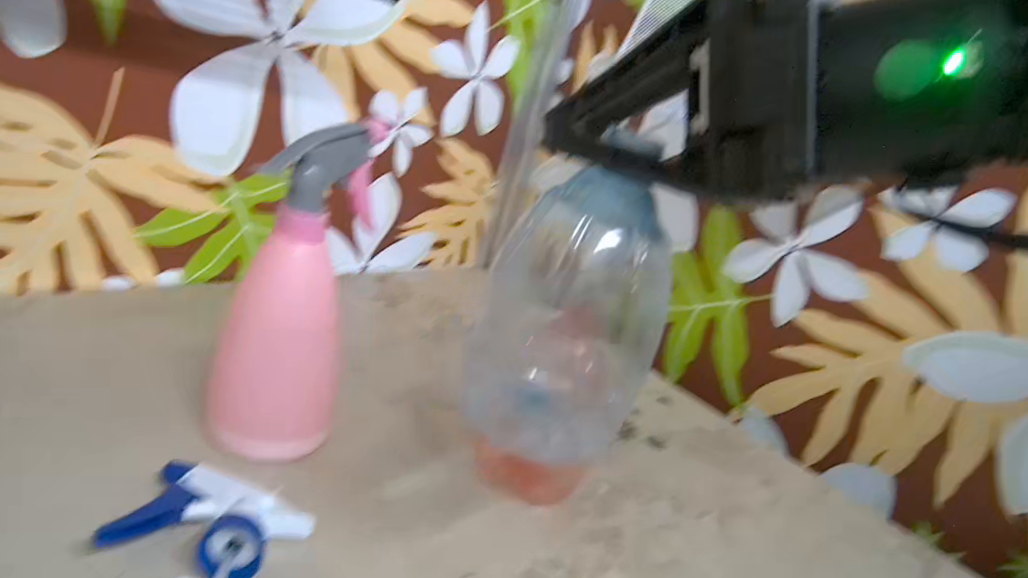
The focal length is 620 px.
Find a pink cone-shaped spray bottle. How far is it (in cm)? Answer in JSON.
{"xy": [274, 371], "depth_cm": 37.8}
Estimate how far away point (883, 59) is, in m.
0.188
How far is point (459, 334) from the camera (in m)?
0.661
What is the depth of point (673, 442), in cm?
58.7
